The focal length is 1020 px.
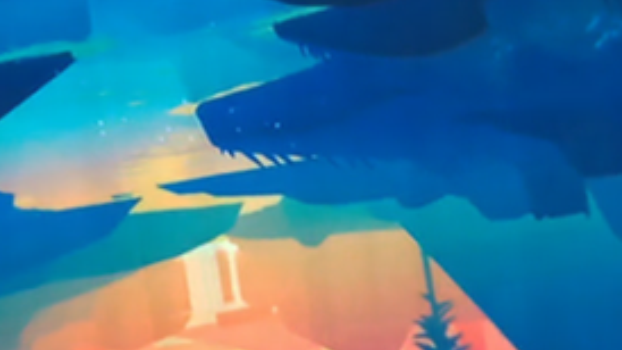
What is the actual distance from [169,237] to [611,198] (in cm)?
16.4

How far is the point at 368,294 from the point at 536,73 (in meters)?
0.10

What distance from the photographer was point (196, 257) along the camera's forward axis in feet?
1.26

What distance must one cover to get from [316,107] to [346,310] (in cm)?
7.6

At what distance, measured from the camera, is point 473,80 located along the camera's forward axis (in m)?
0.38

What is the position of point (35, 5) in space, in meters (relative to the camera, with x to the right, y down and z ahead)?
(-0.104, -0.064, 0.390)

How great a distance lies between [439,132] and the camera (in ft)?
1.25

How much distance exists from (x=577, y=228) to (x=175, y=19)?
0.550ft

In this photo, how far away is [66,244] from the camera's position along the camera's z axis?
1.266ft

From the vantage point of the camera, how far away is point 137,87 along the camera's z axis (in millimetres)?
387

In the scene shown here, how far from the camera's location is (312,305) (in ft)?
1.25

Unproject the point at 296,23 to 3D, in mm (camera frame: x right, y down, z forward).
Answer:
(-6, -56, 386)

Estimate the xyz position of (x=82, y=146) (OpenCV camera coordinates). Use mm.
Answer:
(-86, -11, 387)

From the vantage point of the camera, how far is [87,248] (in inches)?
15.18

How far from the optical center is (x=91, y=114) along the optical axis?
15.25 inches

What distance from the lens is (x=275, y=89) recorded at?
38.5 cm

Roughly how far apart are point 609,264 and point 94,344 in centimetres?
19.4

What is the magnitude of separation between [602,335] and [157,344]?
0.541ft
